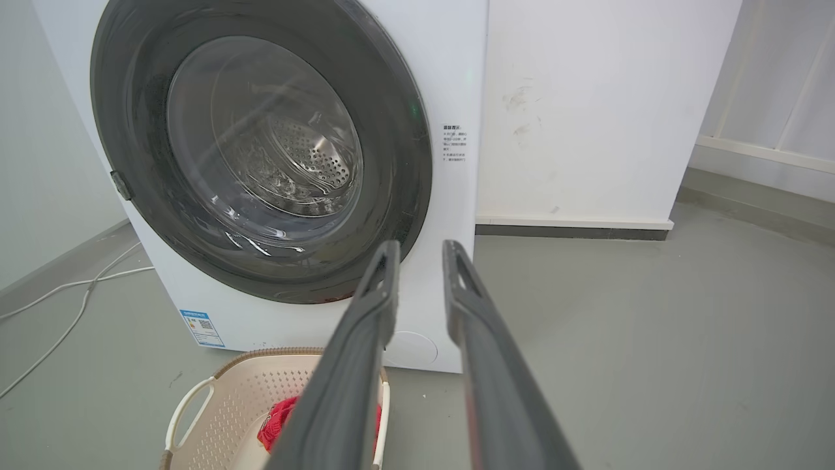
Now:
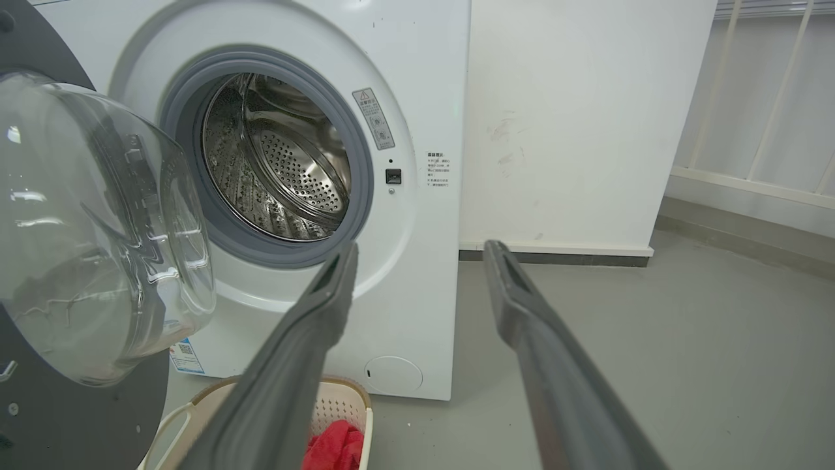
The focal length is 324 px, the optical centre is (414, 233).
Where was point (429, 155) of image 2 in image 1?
[445, 128]
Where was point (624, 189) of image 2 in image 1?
[646, 160]
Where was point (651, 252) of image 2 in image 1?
[671, 225]
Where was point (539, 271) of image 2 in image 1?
[553, 245]
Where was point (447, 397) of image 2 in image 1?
[462, 370]
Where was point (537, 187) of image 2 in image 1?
[554, 158]
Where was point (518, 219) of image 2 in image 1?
[533, 192]
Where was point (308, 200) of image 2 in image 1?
[318, 175]
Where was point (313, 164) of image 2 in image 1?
[322, 139]
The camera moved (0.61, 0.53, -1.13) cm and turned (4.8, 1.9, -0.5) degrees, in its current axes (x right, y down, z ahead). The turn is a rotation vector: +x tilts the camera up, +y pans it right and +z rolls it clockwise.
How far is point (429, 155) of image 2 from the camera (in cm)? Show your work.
Same point in image 1: (445, 128)
Lens distortion: small
Without the rotation = (445, 128) rotated by (-4.8, -1.9, 0.5) degrees = (434, 158)
Disparity in x = 434 − 429 = 5 px, too small to triangulate
Depth by eye ≈ 42.7 cm
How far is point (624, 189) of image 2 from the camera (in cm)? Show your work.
Same point in image 1: (646, 160)
Lens distortion: small
Without the rotation = (646, 160) rotated by (-4.8, -1.9, 0.5) degrees = (627, 191)
Disparity in x = 627 − 624 = 3 px, too small to triangulate
Depth by eye ≈ 100.5 cm
